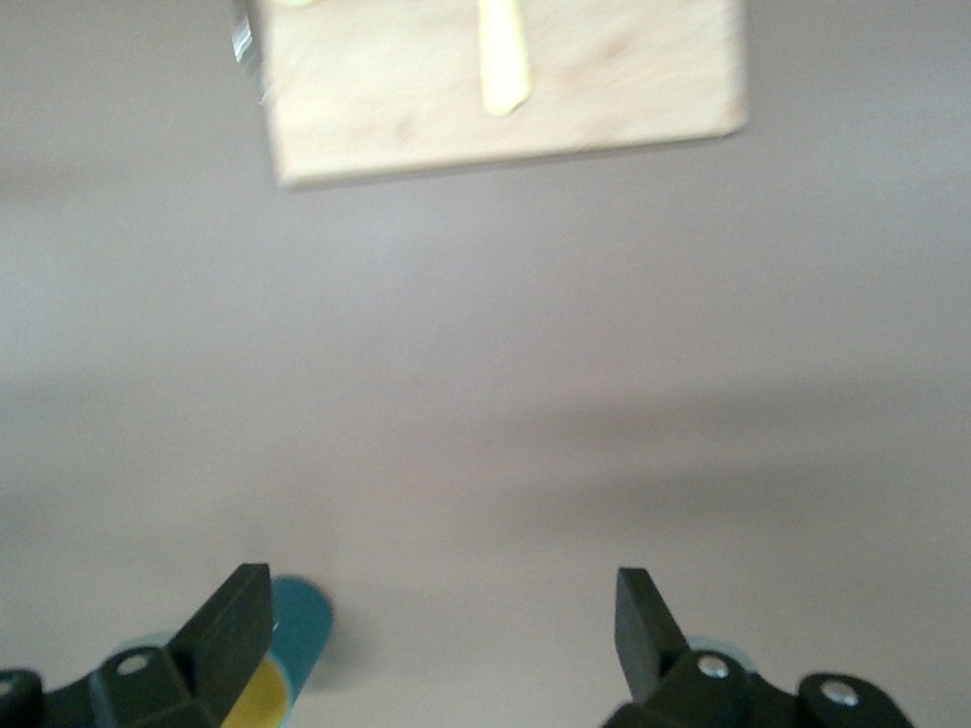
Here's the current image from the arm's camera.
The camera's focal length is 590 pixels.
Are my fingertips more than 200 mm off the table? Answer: yes
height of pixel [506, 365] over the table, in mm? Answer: 0 mm
